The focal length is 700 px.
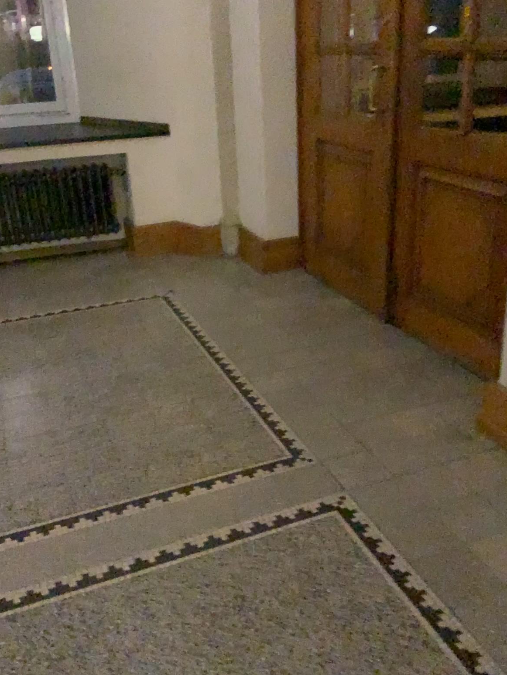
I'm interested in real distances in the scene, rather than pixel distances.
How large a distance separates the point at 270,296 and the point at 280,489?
204cm

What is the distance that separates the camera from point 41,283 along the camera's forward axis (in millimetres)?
4870

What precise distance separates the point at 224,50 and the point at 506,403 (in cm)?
322

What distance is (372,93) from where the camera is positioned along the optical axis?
143 inches

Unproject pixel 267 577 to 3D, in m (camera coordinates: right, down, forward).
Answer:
(0.04, 0.72, 2.08)

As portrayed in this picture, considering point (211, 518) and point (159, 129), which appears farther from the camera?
point (159, 129)

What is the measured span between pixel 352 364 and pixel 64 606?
1826 millimetres

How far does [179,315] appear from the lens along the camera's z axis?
407cm

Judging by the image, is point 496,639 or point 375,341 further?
point 375,341

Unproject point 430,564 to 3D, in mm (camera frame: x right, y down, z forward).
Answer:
(532, 680, 2088)

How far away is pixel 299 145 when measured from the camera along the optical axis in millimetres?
4484

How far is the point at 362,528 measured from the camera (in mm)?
2258

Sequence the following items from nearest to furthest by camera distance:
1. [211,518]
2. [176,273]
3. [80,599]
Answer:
1. [80,599]
2. [211,518]
3. [176,273]

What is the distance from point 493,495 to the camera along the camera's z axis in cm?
238

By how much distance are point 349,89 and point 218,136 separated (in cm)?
107

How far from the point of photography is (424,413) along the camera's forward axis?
2.91 m

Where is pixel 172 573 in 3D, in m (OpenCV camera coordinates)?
(-0.24, 0.71, 2.10)

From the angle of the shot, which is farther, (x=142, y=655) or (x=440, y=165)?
(x=440, y=165)

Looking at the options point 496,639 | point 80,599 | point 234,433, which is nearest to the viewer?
point 496,639

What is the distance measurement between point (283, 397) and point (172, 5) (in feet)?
9.89

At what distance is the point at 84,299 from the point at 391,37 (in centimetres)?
239

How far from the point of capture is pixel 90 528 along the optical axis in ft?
7.63

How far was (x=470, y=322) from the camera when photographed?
3184mm
